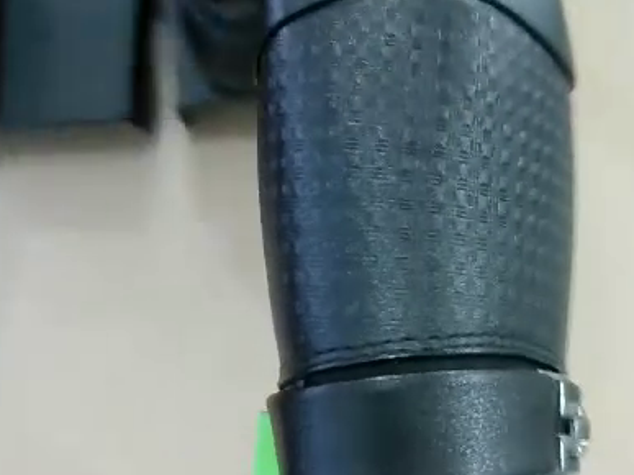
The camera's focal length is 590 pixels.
Question: Between the rack seen at (77, 12) and the spot at pixel (603, 36), which is further from where the shot was taken?
Answer: The spot at pixel (603, 36) is further.

Question: What's the camera depth reading for the spot at pixel (620, 82) in inches?
Answer: 19.3 in or so.

Question: Work out how far the spot at pixel (95, 382) is from the camera's viewpoint. Report lengths in inches.
Answer: Its depth is about 16.4 in.

Question: What's the z-distance of the spot at pixel (76, 180) from the camera in inches?
Answer: It's roughly 18.4 in from the lens.

